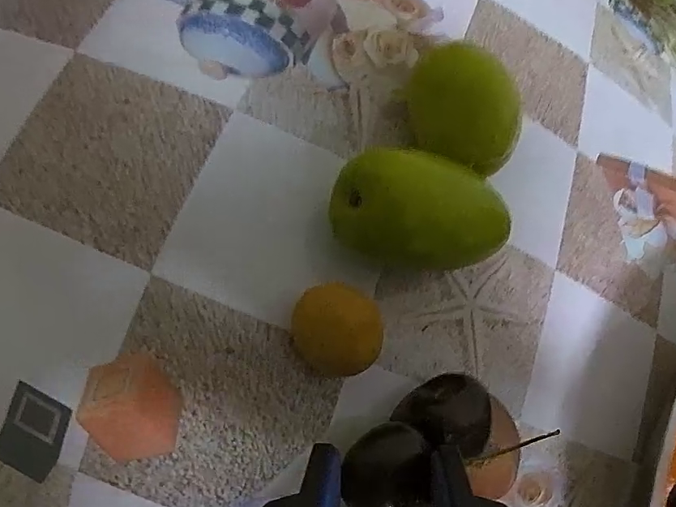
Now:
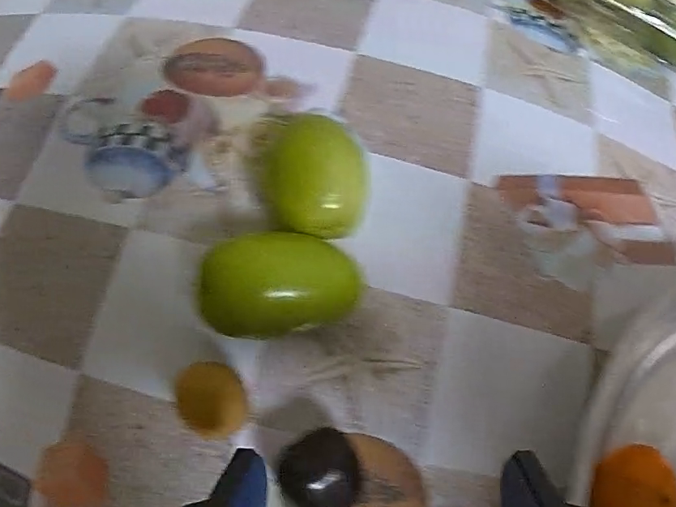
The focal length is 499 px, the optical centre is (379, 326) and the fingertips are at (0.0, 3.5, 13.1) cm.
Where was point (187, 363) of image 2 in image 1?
[306, 280]
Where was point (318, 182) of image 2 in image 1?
[489, 114]
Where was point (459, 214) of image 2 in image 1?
[569, 181]
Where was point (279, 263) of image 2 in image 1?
[440, 187]
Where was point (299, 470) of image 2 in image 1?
[441, 415]
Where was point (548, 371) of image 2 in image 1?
[624, 348]
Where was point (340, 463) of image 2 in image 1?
[476, 414]
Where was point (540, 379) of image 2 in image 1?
[617, 355]
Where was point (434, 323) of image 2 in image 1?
[542, 282]
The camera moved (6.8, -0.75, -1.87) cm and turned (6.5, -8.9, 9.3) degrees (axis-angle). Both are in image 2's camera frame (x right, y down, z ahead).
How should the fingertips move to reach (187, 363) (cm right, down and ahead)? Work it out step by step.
Match in image 1: (306, 280)
Lens distortion: small
Without the rotation = (306, 280) rotated by (-6.5, 8.9, -9.3) degrees = (382, 343)
Parallax in x = 382 - 187 = 195 px
Pixels from centre = 382 - 379 = 3 px
Depth = (focal length * move right - pixels from centre * move ahead) / parallax = (499 * 6.8 - 3 * (-1.87)) / 195 = (3393.2 - (-5.61)) / 195 = 3398.81 / 195 = 17.4 cm
Right of the camera ≈ -7.1 cm
Down from the camera ≈ 1.3 cm
Offset = (right, down, depth) - fingertips = (-7.1, 1.3, 17.4) - (0.0, 3.5, 13.1) = (-7.1, -2.2, 4.3) cm
Between the fingers? no
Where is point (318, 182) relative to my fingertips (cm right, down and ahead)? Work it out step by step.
Match in image 1: (489, 114)
Lens distortion: noticeable, but triangulation still works here
Without the rotation = (489, 114) rotated by (-6.5, 8.9, -9.3) degrees = (535, 150)
Parallax in x = 535 - 318 = 217 px
Pixels from centre = 535 - 379 = 156 px
Depth = (focal length * move right - pixels from centre * move ahead) / parallax = (499 * 6.8 - 156 * (-1.87)) / 217 = (3393.2 - (-291.72)) / 217 = 3684.92 / 217 = 17.0 cm
Right of the camera ≈ -2.1 cm
Down from the camera ≈ -5.1 cm
Offset = (right, down, depth) - fingertips = (-2.1, -5.1, 17.0) - (0.0, 3.5, 13.1) = (-2.1, -8.6, 3.9) cm
Between the fingers? no
